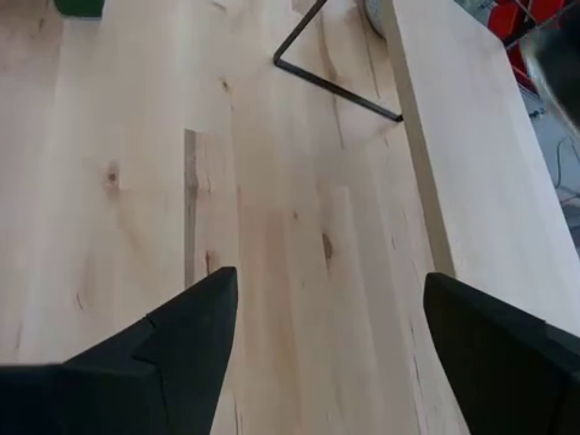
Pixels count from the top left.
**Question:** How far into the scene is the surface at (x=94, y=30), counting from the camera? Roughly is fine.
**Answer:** Depth: 0.30 m.

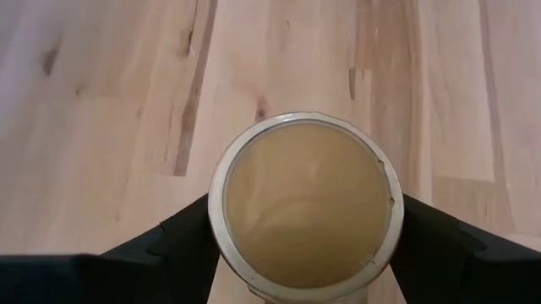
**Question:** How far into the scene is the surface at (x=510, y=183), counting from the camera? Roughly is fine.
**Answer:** Depth: 0.19 m.

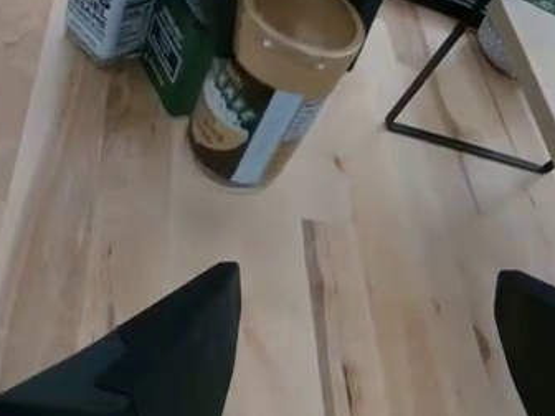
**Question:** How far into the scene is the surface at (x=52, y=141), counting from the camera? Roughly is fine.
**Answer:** Depth: 0.33 m.

